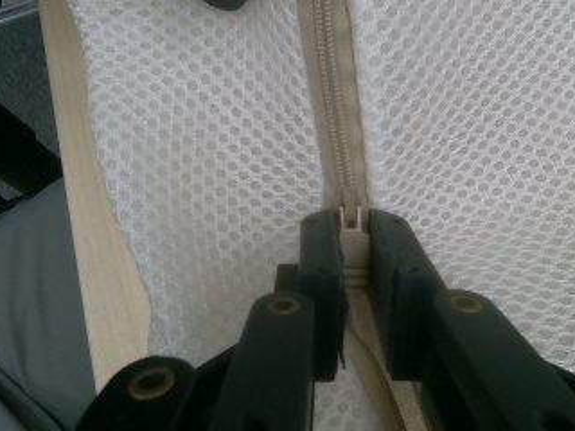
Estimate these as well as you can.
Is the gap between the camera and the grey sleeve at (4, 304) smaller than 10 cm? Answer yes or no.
no
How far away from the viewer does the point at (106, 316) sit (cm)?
about 13.7 cm
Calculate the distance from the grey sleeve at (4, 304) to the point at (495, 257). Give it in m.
about 0.229 m
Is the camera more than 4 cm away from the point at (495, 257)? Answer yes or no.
yes
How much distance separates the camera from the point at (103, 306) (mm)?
about 138 mm
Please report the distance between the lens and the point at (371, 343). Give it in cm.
about 9.2 cm
